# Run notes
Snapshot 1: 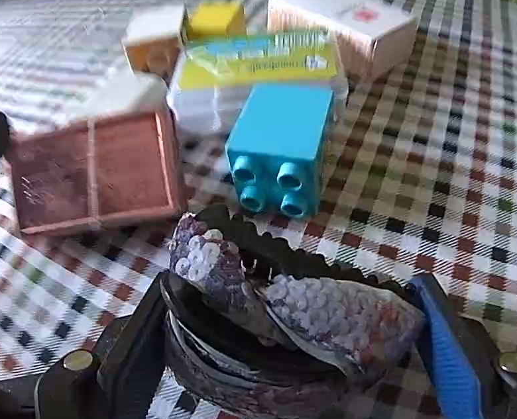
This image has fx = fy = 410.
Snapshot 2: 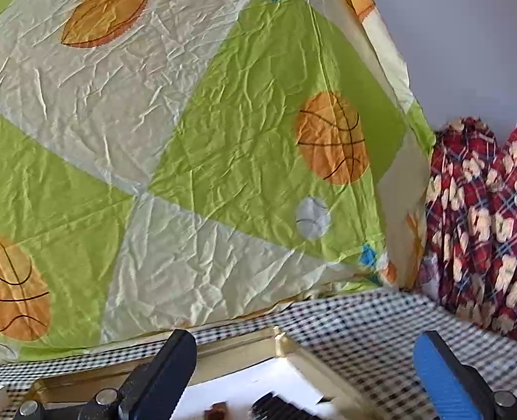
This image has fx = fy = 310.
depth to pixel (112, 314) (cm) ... 37.8
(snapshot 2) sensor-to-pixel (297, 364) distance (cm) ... 28.0
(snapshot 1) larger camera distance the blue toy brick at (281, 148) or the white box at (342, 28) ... white box
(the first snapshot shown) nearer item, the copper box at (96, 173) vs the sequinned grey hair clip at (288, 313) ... sequinned grey hair clip
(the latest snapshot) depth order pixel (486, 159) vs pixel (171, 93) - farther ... pixel (486, 159)
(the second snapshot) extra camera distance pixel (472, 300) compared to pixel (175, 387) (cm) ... 37.0
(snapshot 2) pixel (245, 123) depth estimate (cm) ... 44.6
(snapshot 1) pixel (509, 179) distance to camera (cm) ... 15.1
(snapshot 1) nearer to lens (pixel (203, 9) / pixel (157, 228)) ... pixel (157, 228)
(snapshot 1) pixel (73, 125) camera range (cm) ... 14.7
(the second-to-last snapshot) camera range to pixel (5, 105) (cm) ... 23.2
